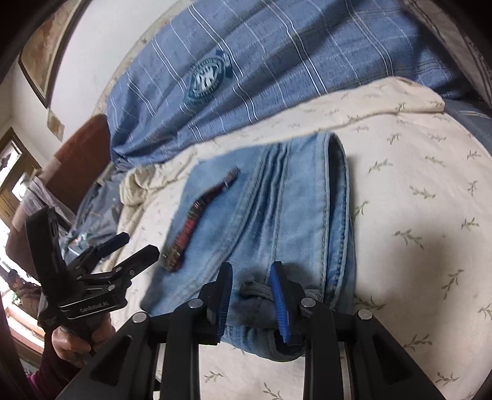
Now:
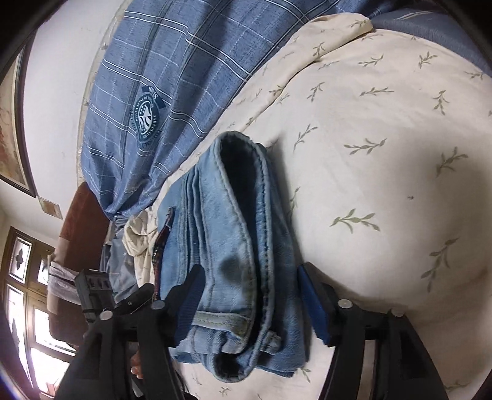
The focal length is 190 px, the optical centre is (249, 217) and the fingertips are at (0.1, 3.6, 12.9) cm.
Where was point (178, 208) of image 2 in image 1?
[245, 172]
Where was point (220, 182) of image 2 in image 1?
[321, 170]
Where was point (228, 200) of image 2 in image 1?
[323, 188]
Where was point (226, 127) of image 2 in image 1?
[287, 125]
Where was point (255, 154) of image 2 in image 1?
[342, 161]
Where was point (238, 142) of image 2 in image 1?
[334, 145]
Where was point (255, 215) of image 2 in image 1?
[334, 208]
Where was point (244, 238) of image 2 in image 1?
[324, 225]
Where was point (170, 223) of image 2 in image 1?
[230, 183]
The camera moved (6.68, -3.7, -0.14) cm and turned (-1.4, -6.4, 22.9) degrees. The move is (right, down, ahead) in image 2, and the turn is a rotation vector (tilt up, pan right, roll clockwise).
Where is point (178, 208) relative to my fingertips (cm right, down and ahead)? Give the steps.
Match in image 1: (245, 172)
Lens distortion: small
Corrected for the turn = (245, 172) rotated by (1.4, 6.4, -22.9) degrees = (248, 168)
Shift in x = 248 − 178 = 70 px
Pixels from centre = 248 − 249 = -1 px
Depth = (focal length × move right − pixels from centre × move ahead) / shift = (190 × 6.68 − (-1) × (-0.14)) / 70 = (1269.2 − 0.14) / 70 = 1269.06 / 70 = 18.1 cm
Right of the camera ≈ -7.2 cm
Down from the camera ≈ -0.9 cm
From the fingertips = (right, down, depth) − fingertips = (-7.2, -0.9, 18.1) − (0.1, 3.6, 12.9) = (-7.3, -4.5, 5.2) cm
Between the fingers? no
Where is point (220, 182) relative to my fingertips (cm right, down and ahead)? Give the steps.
Match in image 1: (321, 170)
Lens distortion: small
Corrected for the turn = (321, 170) rotated by (1.4, 6.4, -22.9) degrees = (320, 133)
Shift in x = 320 − 220 = 100 px
Pixels from centre = 320 − 249 = 71 px
Depth = (focal length × move right − pixels from centre × move ahead) / shift = (190 × 6.68 − 71 × (-0.14)) / 100 = (1269.2 − (-9.94)) / 100 = 1279.14 / 100 = 12.8 cm
Right of the camera = (x − centre x) × depth / focal length = (220 − 249) × 12.8 / 190 = -2.0 cm
Down from the camera = (y − centre y) × depth / focal length = (182 − 217) × 12.8 / 190 = -2.4 cm
From the fingertips = (right, down, depth) − fingertips = (-2.0, -2.4, 12.8) − (0.1, 3.6, 12.9) = (-2.1, -6.0, -0.1) cm
Between the fingers? no
